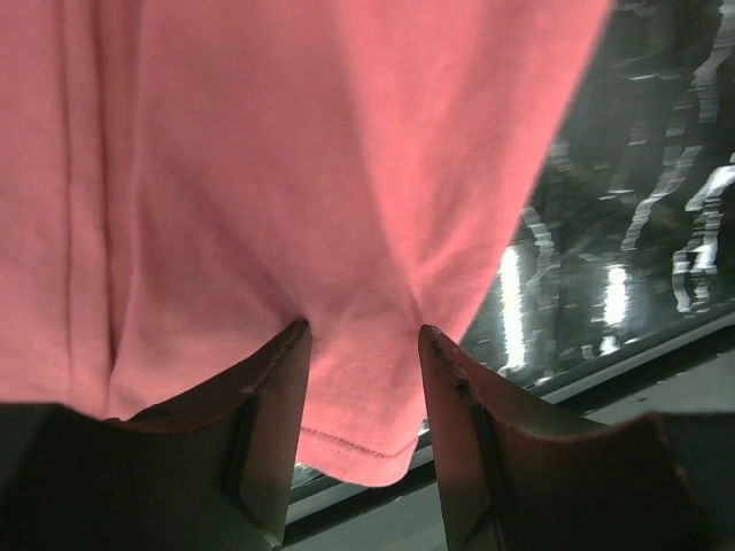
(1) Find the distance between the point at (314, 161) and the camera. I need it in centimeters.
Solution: 12.1 centimeters.
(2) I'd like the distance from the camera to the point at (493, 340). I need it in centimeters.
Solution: 18.4 centimeters.
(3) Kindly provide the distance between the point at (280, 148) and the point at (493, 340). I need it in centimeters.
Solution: 11.6 centimeters.
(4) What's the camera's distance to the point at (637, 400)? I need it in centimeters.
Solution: 24.6 centimeters.
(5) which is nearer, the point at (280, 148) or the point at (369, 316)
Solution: The point at (280, 148).
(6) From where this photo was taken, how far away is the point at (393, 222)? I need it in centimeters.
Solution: 13.6 centimeters.
